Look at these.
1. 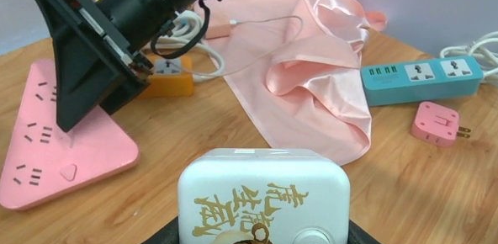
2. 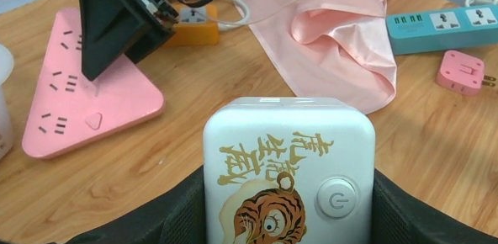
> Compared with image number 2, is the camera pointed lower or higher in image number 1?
Higher.
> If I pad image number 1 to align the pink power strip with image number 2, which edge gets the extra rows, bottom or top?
Bottom.
